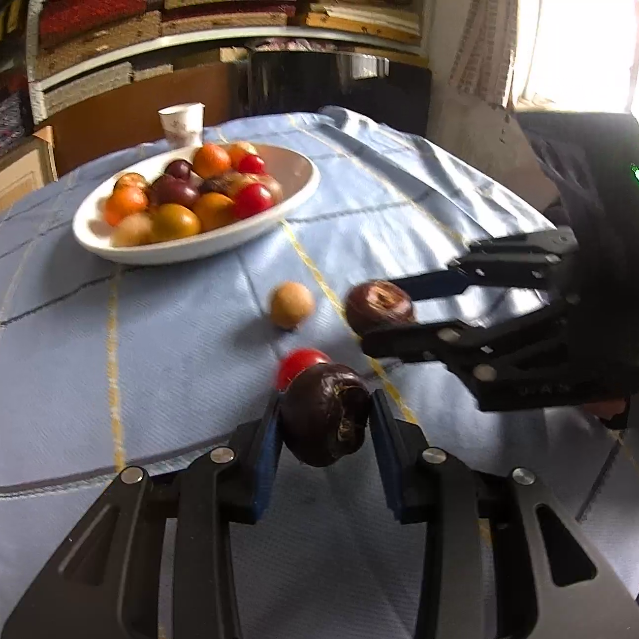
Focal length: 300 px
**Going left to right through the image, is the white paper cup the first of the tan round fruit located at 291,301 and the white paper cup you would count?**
yes

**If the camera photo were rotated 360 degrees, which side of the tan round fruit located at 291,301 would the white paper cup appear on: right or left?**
left

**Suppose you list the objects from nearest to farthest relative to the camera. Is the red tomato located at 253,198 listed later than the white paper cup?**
no

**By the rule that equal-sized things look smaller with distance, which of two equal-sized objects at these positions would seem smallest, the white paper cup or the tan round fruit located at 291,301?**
the white paper cup

